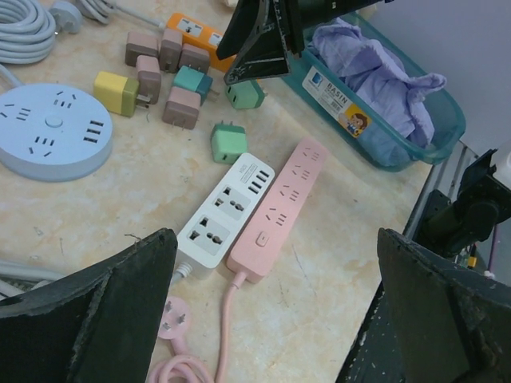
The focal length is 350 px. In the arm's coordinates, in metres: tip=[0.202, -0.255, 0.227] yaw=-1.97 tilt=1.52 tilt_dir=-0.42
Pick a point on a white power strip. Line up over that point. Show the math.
White power strip: at (207, 235)
Going straight down, the gripper lands at: (188, 347)
Gap right in the picture: about 0.001 m
Gap up in the picture: about 0.101 m
Picture right, in the arm's axes = (cos(yaw), sin(yaw)) = (cos(-1.97), sin(-1.97)) = (-0.389, -0.921)
Picture up, in the arm's axes = (-sin(yaw), cos(yaw)) = (0.921, -0.389)
Move = gap right * picture right + gap up * picture up = 0.001 * (-0.389, -0.921) + 0.101 * (0.921, -0.389) = (0.093, -0.040) m
New position = tip + move = (0.202, -0.255) + (0.093, -0.040) = (0.295, -0.295) m
Distance to move = sqrt(0.093^2 + (-0.040)^2) = 0.101 m
Lined up to begin with (within 0.02 m)? 0.101 >= 0.02, so no
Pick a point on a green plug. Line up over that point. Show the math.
Green plug: at (228, 135)
Going straight down, the gripper lands at: (188, 347)
Gap right in the picture: about 0.009 m
Gap up in the picture: about 0.245 m
Picture right, in the arm's axes = (cos(yaw), sin(yaw)) = (cos(-1.97), sin(-1.97)) = (-0.389, -0.921)
Picture up, in the arm's axes = (-sin(yaw), cos(yaw)) = (0.921, -0.389)
Move = gap right * picture right + gap up * picture up = 0.009 * (-0.389, -0.921) + 0.245 * (0.921, -0.389) = (0.222, -0.104) m
New position = tip + move = (0.202, -0.255) + (0.222, -0.104) = (0.424, -0.359) m
Distance to move = sqrt(0.222^2 + (-0.104)^2) = 0.245 m
Lined up to begin with (within 0.02 m)? 0.245 >= 0.02, so no
